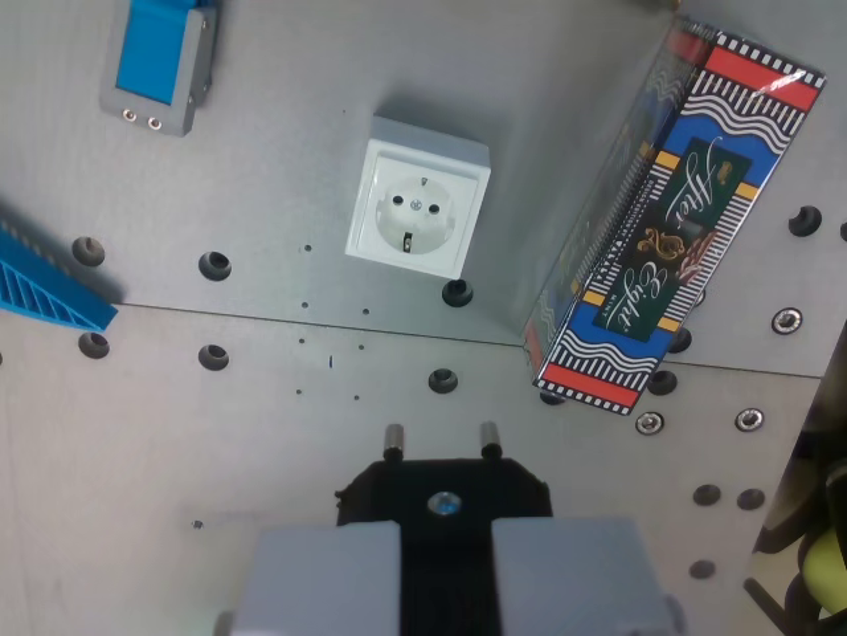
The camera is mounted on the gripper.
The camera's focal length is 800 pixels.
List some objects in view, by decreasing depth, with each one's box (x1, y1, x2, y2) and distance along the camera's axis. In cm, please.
blue plastic part: [0, 228, 118, 333]; 43.4 cm
white power socket: [345, 117, 491, 278]; 40.5 cm
gray and blue block: [99, 0, 217, 136]; 37.2 cm
blue plastic part: [116, 0, 213, 105]; 36.3 cm

